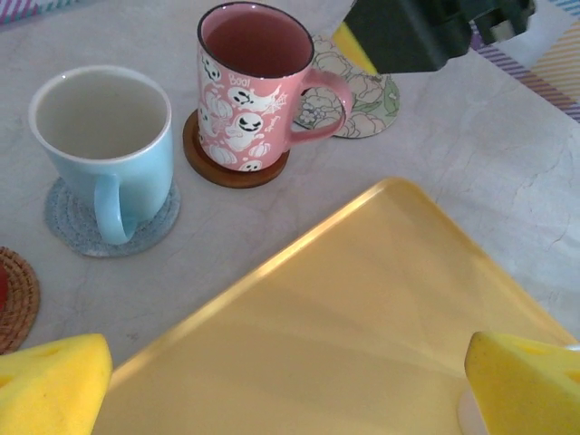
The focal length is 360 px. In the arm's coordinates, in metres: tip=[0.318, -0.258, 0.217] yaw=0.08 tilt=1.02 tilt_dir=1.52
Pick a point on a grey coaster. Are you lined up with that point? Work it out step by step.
Grey coaster: pixel (68, 216)
Where the gripper would land if it went straight down: (233, 405)
Error right in the picture ≈ -0.146 m
Error up in the picture ≈ 0.138 m
Picture right, in the arm's axes = (cos(yaw), sin(yaw)) = (cos(0.08), sin(0.08)) = (0.997, 0.080)
Picture up, in the arm's axes = (-sin(yaw), cos(yaw)) = (-0.080, 0.997)
Move = error right × picture right + error up × picture up = -0.146 × (0.997, 0.080) + 0.138 × (-0.080, 0.997) = (-0.157, 0.126) m
New position = tip + move = (0.318, -0.258) + (-0.157, 0.126) = (0.161, -0.132) m
Distance to move = √((-0.157)² + 0.126²) = 0.201 m
Lined up (within 0.02 m)? 0.201 ≥ 0.02, so no
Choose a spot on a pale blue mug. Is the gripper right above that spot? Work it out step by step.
Pale blue mug: pixel (103, 137)
Where the gripper would land if it went straight down: (233, 405)
Error right in the picture ≈ -0.118 m
Error up in the picture ≈ 0.182 m
Picture right, in the arm's axes = (cos(yaw), sin(yaw)) = (cos(0.08), sin(0.08)) = (0.997, 0.080)
Picture up, in the arm's axes = (-sin(yaw), cos(yaw)) = (-0.080, 0.997)
Move = error right × picture right + error up × picture up = -0.118 × (0.997, 0.080) + 0.182 × (-0.080, 0.997) = (-0.132, 0.172) m
New position = tip + move = (0.318, -0.258) + (-0.132, 0.172) = (0.186, -0.086) m
Distance to move = √((-0.132)² + 0.172²) = 0.217 m
Lined up (within 0.02 m)? 0.217 ≥ 0.02, so no
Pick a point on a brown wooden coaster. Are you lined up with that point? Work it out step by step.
Brown wooden coaster: pixel (208, 165)
Where the gripper would land if it went straight down: (233, 405)
Error right in the picture ≈ -0.038 m
Error up in the picture ≈ 0.203 m
Picture right, in the arm's axes = (cos(yaw), sin(yaw)) = (cos(0.08), sin(0.08)) = (0.997, 0.080)
Picture up, in the arm's axes = (-sin(yaw), cos(yaw)) = (-0.080, 0.997)
Move = error right × picture right + error up × picture up = -0.038 × (0.997, 0.080) + 0.203 × (-0.080, 0.997) = (-0.054, 0.199) m
New position = tip + move = (0.318, -0.258) + (-0.054, 0.199) = (0.264, -0.059) m
Distance to move = √((-0.054)² + 0.199²) = 0.206 m
Lined up (within 0.02 m)? 0.206 ≥ 0.02, so no
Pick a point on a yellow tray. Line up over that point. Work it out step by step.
Yellow tray: pixel (362, 308)
Where the gripper would land if it went straight down: (233, 405)
Error right in the picture ≈ 0.106 m
Error up in the picture ≈ 0.077 m
Picture right, in the arm's axes = (cos(yaw), sin(yaw)) = (cos(0.08), sin(0.08)) = (0.997, 0.080)
Picture up, in the arm's axes = (-sin(yaw), cos(yaw)) = (-0.080, 0.997)
Move = error right × picture right + error up × picture up = 0.106 × (0.997, 0.080) + 0.077 × (-0.080, 0.997) = (0.100, 0.085) m
New position = tip + move = (0.318, -0.258) + (0.100, 0.085) = (0.418, -0.173) m
Distance to move = √(0.100² + 0.085²) = 0.131 m
Lined up before moving (within 0.02 m)? 0.131 ≥ 0.02, so no
